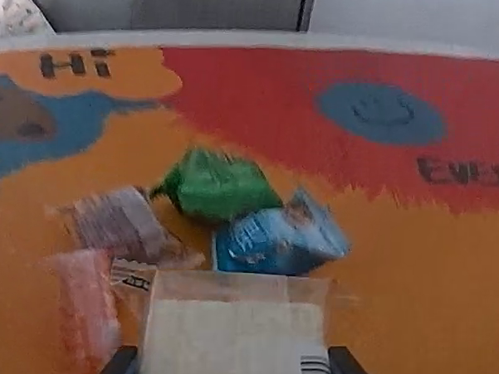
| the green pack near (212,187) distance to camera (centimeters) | 27 |
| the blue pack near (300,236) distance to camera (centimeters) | 26 |
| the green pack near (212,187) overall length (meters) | 0.06 |
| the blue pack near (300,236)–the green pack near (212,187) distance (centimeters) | 5 |
